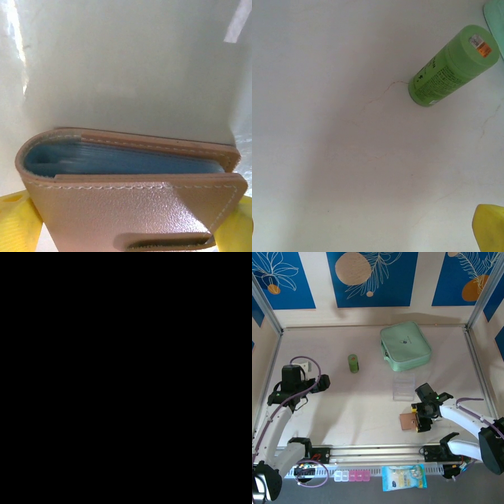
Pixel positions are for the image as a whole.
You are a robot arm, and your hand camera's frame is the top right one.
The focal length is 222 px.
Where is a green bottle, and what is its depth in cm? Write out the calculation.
Pixel: (454, 64)
Edge pixels: (440, 50), (464, 84)
Size in pixels = √((464 − 440)² + (84 − 50)²) = 42 px
True size ≈ 4.6 cm
Depth = focal length × true size / size in pixels = 222 × 4.6 / 42 = 24.3 cm
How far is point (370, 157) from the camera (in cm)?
26.7
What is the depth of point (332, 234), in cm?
23.2
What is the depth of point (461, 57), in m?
0.22
